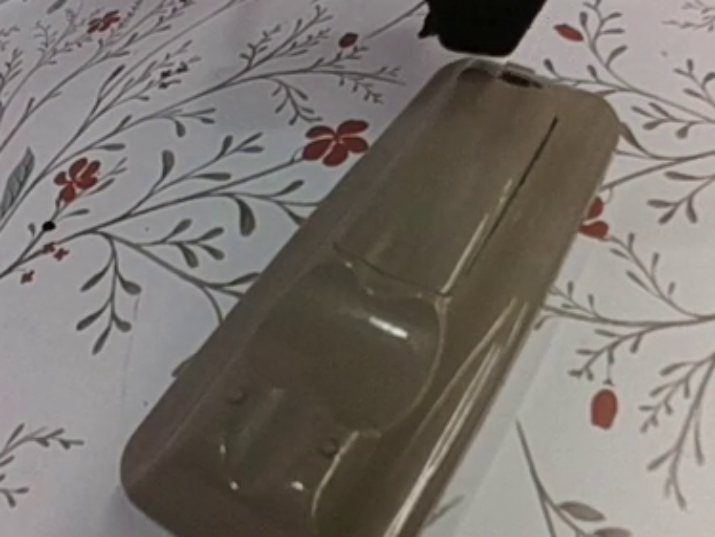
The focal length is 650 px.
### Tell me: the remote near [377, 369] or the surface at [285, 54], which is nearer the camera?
the remote near [377, 369]

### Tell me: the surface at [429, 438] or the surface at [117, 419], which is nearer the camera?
the surface at [429, 438]

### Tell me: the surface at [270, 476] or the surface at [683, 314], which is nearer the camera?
the surface at [270, 476]

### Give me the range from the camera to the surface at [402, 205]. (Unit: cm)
11.9 cm

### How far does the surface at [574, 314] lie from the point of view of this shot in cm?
13.1 cm

